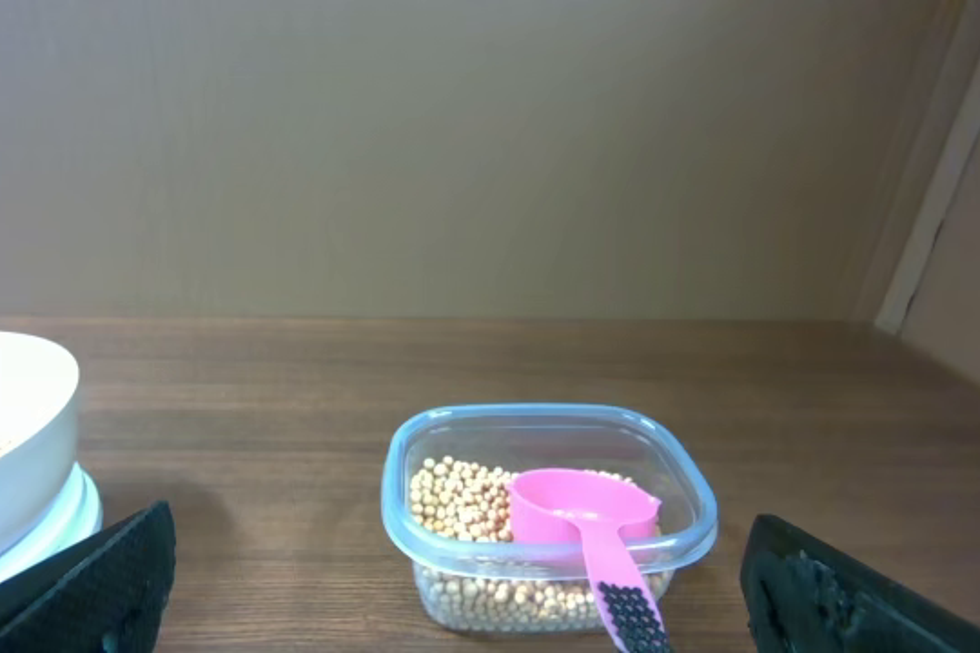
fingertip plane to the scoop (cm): 18.0
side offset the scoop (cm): right: 6.6
